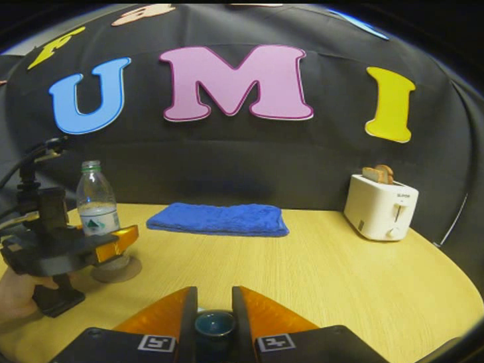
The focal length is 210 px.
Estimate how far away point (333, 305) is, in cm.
24.7
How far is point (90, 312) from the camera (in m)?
0.25
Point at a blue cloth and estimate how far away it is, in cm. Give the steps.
Location: (254, 219)
Endpoints: (153, 216), (282, 221)
Span in pixels = sqrt((282 - 153)^2 + (221 - 216)^2) = 129 px
Real span ≈ 34.9 cm
Depth = focal length * real span / span in pixels = 210 * 34.9 / 129 = 56.8 cm
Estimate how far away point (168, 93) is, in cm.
51.1
